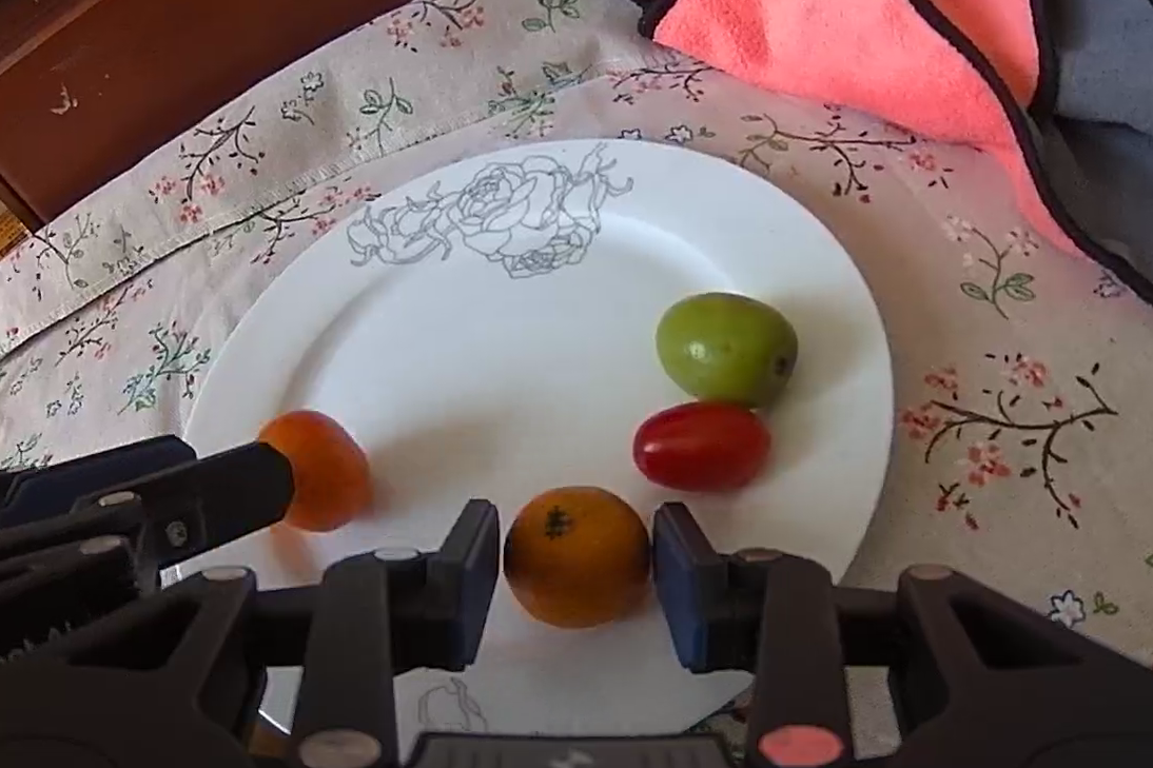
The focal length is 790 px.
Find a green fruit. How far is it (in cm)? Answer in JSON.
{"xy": [728, 347], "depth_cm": 17.9}
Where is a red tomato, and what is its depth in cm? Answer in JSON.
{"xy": [694, 447], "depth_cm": 17.3}
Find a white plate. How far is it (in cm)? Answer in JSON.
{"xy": [476, 318], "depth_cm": 24.1}
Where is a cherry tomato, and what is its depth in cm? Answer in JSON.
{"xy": [330, 466], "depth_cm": 18.9}
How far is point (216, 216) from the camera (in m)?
0.33
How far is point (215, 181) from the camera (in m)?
0.32
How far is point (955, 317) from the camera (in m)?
0.20
